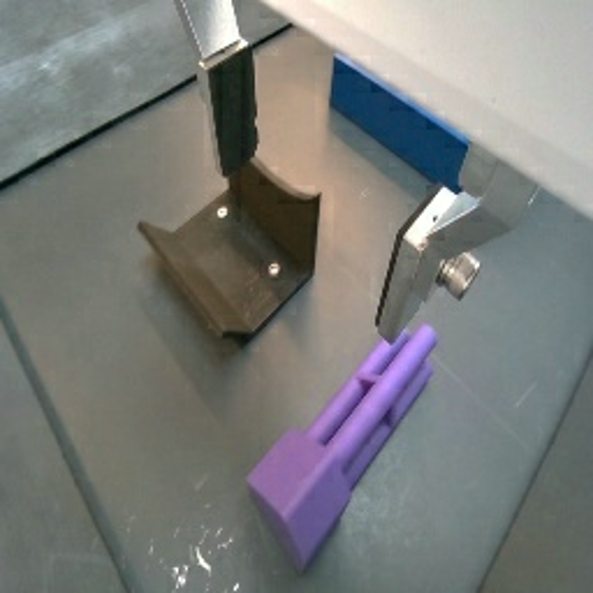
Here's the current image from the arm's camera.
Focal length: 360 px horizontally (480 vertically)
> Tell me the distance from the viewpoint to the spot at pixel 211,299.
Roughly 295 millimetres from the viewpoint.
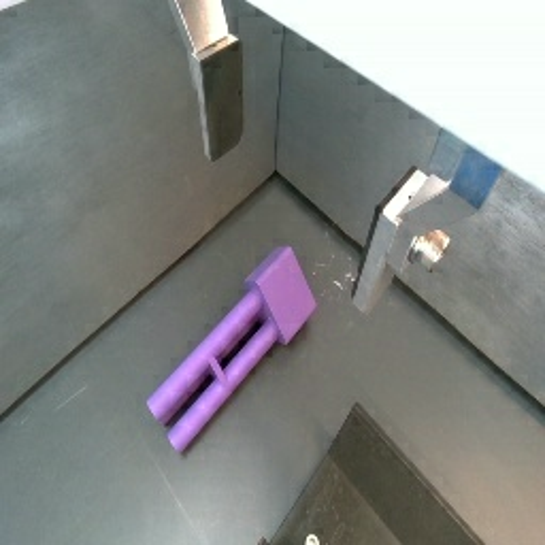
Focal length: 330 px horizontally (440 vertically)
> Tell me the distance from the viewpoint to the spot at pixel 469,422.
Roughly 281 millimetres from the viewpoint.
